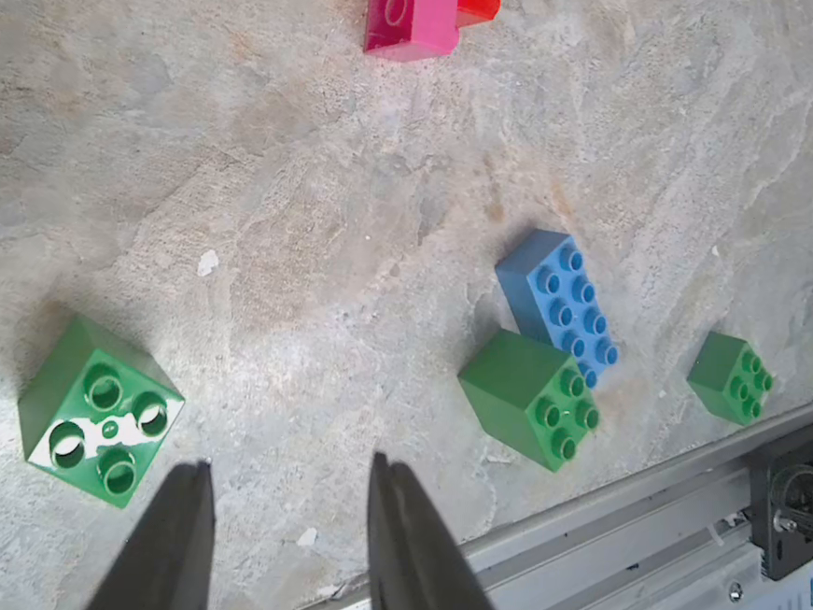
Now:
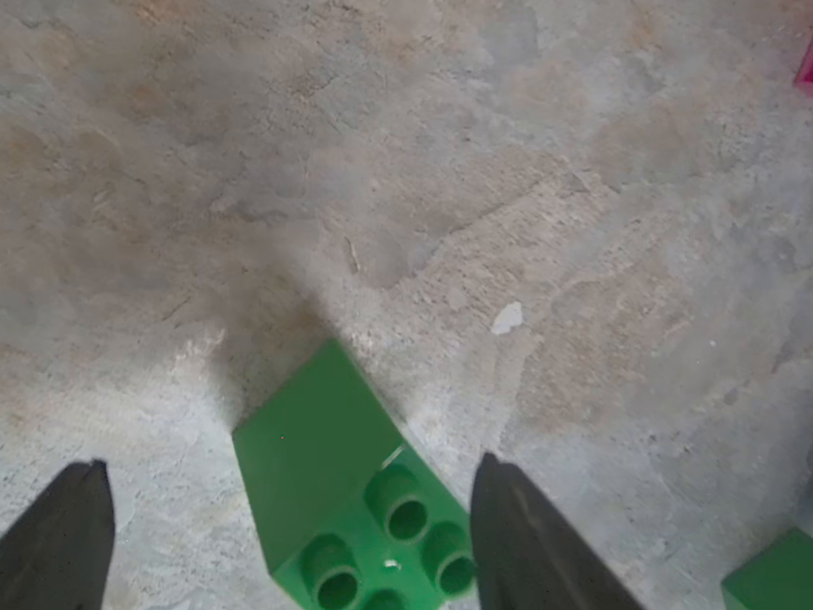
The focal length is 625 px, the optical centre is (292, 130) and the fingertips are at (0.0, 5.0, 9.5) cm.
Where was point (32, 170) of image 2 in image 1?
out of view
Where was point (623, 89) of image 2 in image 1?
[242, 88]
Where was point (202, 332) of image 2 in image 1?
out of view
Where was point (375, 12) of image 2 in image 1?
[42, 86]
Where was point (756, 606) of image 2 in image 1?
[487, 386]
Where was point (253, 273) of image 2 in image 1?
[1, 284]
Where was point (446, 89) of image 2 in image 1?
[111, 122]
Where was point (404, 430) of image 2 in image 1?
[153, 363]
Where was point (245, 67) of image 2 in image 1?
out of view
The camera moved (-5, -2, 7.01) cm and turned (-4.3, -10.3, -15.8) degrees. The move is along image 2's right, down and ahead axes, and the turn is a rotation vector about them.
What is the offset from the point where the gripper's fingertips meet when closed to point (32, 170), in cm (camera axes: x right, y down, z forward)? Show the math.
In image 1: out of view, so can't triangulate
Depth ~ 11.6 cm
Right of the camera = (x - centre x) * depth / focal length = (32 - 292) * 11.6 / 625 = -4.8 cm
Down from the camera = (y - centre y) * depth / focal length = (170 - 130) * 11.6 / 625 = 0.7 cm
Offset = (right, down, depth) - fingertips = (-4.8, 0.7, 11.6) - (0.0, 5.0, 9.5) = (-4.8, -4.3, 2.1) cm
Would closing now pinch that exact spot? no
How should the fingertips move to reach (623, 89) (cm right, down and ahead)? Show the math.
In image 1: (242, 88)
Lens distortion: small
Corrected for the turn = (242, 88) rotated by (4.3, 10.3, 15.8) degrees = (373, 44)
Disparity in x = 373 - 623 = -250 px
Pixels from centre = 373 - 292 = 81 px
Depth = (focal length * move right - pixels from centre * move ahead) / disparity = (625 * (-5) - 81 * 7.01) / (-250) = (-3125 - 567.81) / (-250) = -3692.81 / (-250) = 14.8 cm
Right of the camera = (x - centre x) * depth / focal length = (623 - 292) * 14.8 / 625 = 7.8 cm
Down from the camera = (y - centre y) * depth / focal length = (89 - 130) * 14.8 / 625 = -1.0 cm
Offset = (right, down, depth) - fingertips = (7.8, -1.0, 14.8) - (0.0, 5.0, 9.5) = (7.8, -6.0, 5.3) cm
Would closing now pinch that exact spot? no
